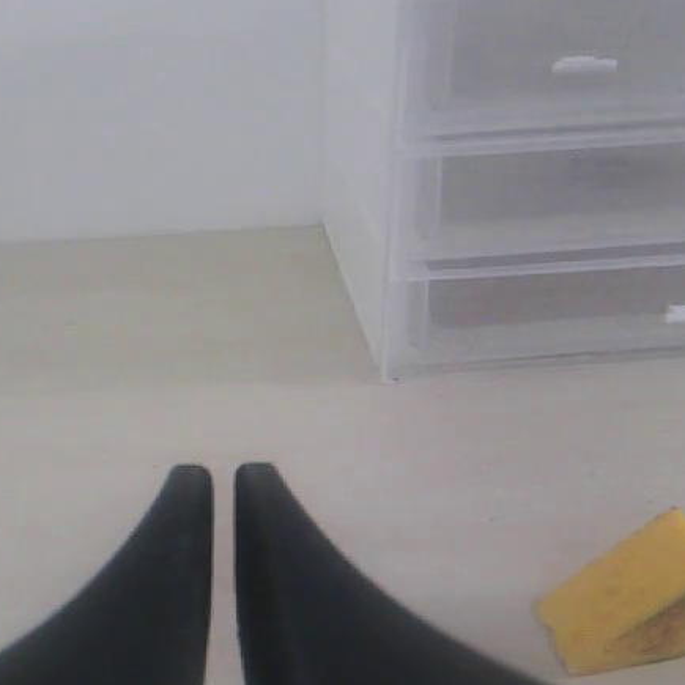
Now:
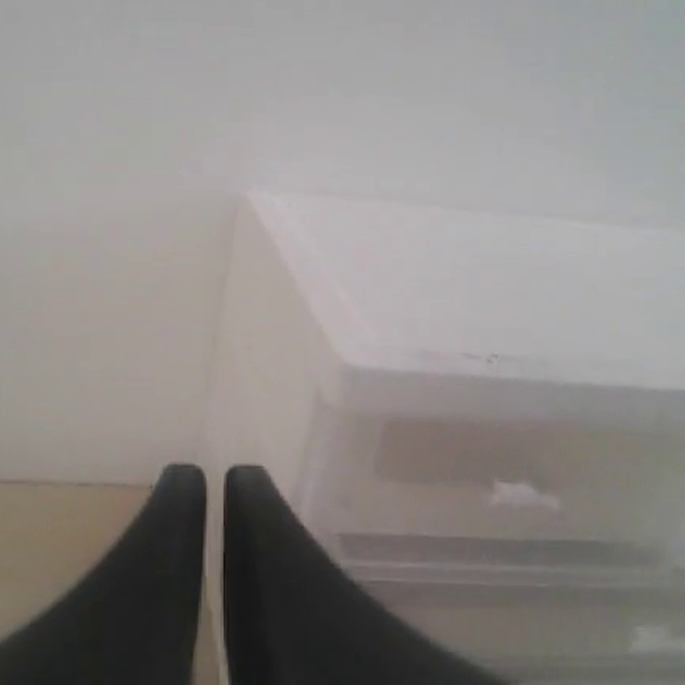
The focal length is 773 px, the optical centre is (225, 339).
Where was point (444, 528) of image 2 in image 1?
[518, 114]
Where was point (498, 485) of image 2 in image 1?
[561, 59]
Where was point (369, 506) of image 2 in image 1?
[451, 97]
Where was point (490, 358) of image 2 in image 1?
out of view
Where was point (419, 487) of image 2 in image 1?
[493, 74]
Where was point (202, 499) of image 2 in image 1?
on the gripper
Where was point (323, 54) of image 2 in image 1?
out of view
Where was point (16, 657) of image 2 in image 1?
on the gripper
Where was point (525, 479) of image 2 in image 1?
[587, 57]
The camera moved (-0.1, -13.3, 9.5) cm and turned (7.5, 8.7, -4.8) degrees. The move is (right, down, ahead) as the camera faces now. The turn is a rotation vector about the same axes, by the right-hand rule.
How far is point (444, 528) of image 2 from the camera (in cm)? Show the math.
In image 1: (518, 114)
Lens distortion: small
With the camera's turn undone = (518, 114) rotated by (-7.5, -8.7, 4.8) degrees = (397, 246)
Parallax in y = 246 - 528 = -282 px
Pixels from centre = 246 - 339 = -93 px
Depth = (focal length · move down - pixels from centre · move ahead) / parallax = (773 · (-13.3) - (-93) · 9.5) / (-282) = (-10280.9 - (-883.5)) / (-282) = -9397.4 / (-282) = 33.3 cm
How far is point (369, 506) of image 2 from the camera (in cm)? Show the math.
In image 1: (451, 97)
Lens distortion: small
With the camera's turn undone = (451, 97) rotated by (-7.5, -8.7, 4.8) degrees = (337, 224)
Parallax in y = 224 - 506 = -282 px
Pixels from centre = 224 - 339 = -115 px
Depth = (focal length · move down - pixels from centre · move ahead) / parallax = (773 · (-13.3) - (-115) · 9.5) / (-282) = (-10280.9 - (-1092.5)) / (-282) = -9188.4 / (-282) = 32.6 cm
